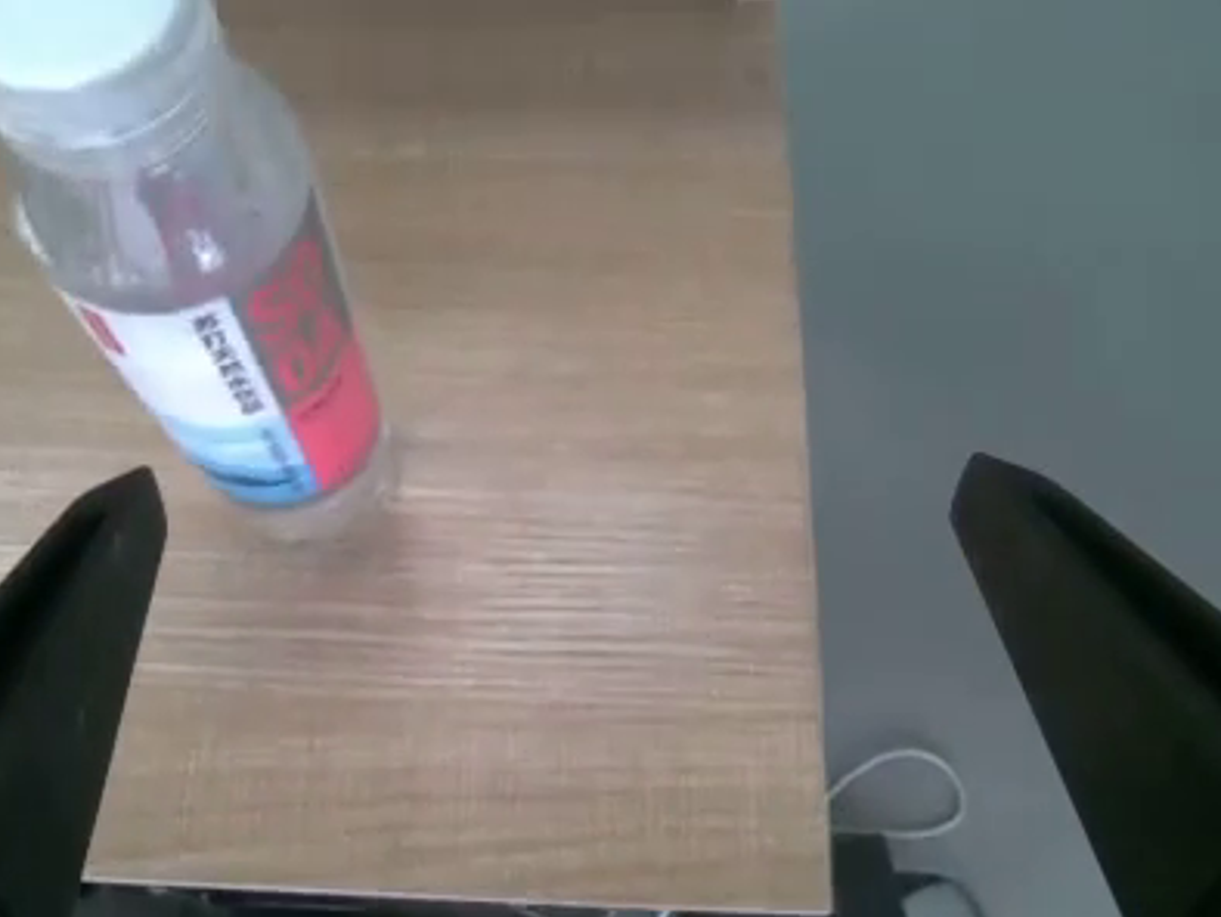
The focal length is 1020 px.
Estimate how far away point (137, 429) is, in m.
0.35
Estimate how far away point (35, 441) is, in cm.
34.7
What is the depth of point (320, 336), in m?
0.23
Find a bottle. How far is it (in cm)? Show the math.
Position in the image: (171, 215)
Endpoints: (62, 293), (316, 194)
Span in the image = sqrt((316 - 62)**2 + (293 - 194)**2) = 273 px
Physical span ~ 5.1 cm
Depth = focal length * physical span / span in the image = 1020 * 5.1 / 273 = 19.1 cm
